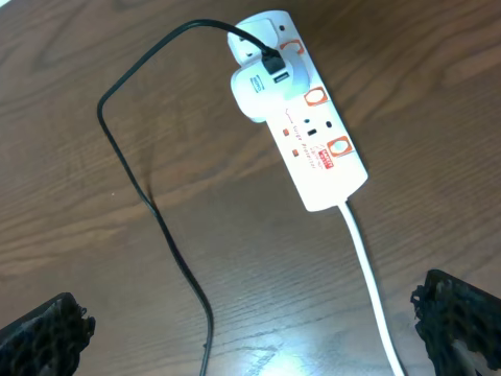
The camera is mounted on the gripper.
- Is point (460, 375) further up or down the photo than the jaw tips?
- Down.
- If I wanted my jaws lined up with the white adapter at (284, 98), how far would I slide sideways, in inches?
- Right by 1.6 inches.
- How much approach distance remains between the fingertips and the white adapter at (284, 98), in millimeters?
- 236 millimeters.
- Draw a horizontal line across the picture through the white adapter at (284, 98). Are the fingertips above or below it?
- Below.
